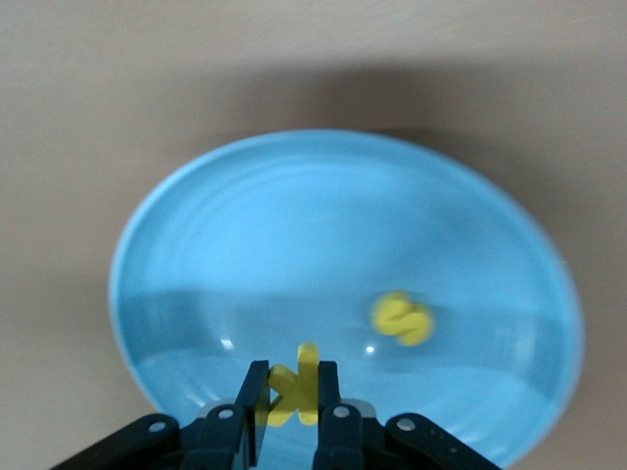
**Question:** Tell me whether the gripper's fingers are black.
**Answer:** Yes, the gripper's fingers are black.

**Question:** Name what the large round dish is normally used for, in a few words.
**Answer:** Serving or holding food

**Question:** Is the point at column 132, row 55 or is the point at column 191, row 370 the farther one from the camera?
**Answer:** point at column 191, row 370

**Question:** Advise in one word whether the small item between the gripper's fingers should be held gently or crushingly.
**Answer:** Gently

